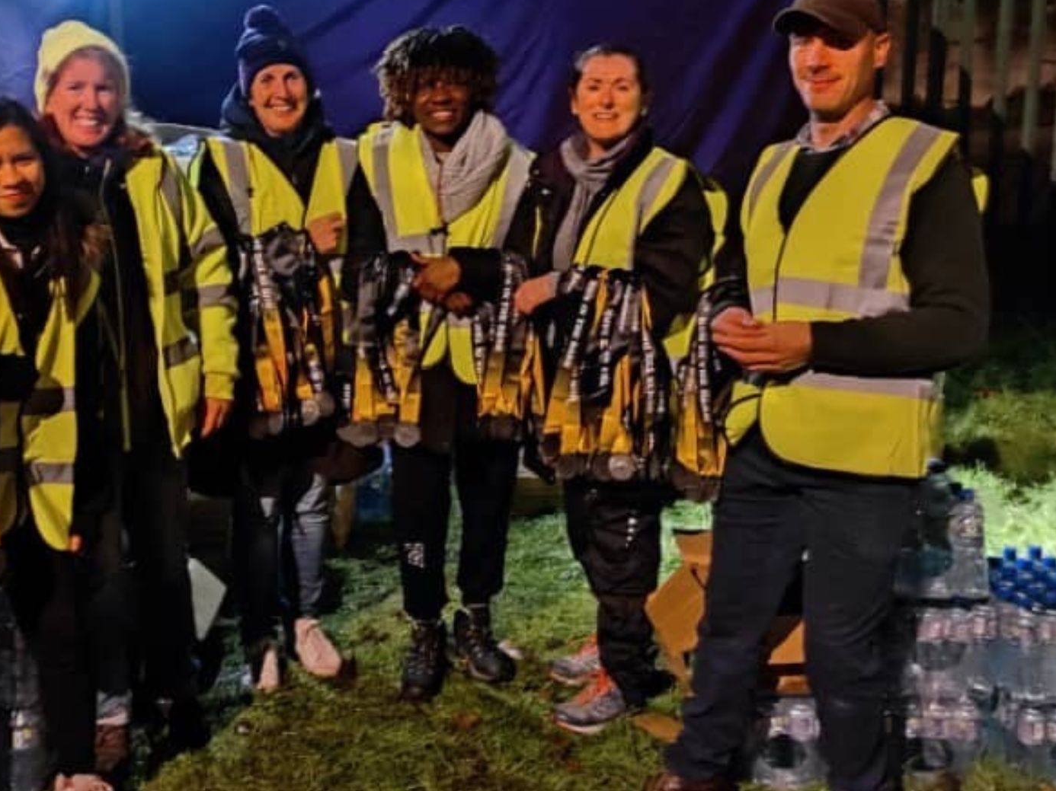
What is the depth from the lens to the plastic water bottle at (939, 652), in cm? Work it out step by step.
Edge pixels: (939, 607), (937, 697)
Real span parallel to the image plane ≈ 22.3 cm
Apparent span = √((939 − 937)² + (697 − 607)²) = 90 px
Focal length ≈ 1600 px
Distance from the camera = focal length × real span / apparent span = 1600 × 22.3 / 90 = 396.4 cm
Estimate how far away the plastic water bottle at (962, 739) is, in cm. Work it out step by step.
Edge pixels: (962, 698), (962, 771)
Real span parallel to the image plane ≈ 18.0 cm
Apparent span = 771 − 698 = 73 px
Distance from the camera = focal length × real span / apparent span = 1600 × 18.0 / 73 = 394.5 cm
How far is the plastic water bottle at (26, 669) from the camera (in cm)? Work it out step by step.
Edge pixels: (20, 629), (27, 708)
Real span parallel to the image plane ≈ 19.2 cm
Apparent span = √((27 − 20)² + (708 − 629)²) = 79 px
Distance from the camera = focal length × real span / apparent span = 1600 × 19.2 / 79 = 388.9 cm
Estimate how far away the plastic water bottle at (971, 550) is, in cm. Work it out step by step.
Edge pixels: (963, 487), (971, 600)
Real span parallel to the image plane ≈ 28.1 cm
Apparent span = √((971 − 963)² + (600 − 487)²) = 113 px
Distance from the camera = focal length × real span / apparent span = 1600 × 28.1 / 113 = 397.9 cm
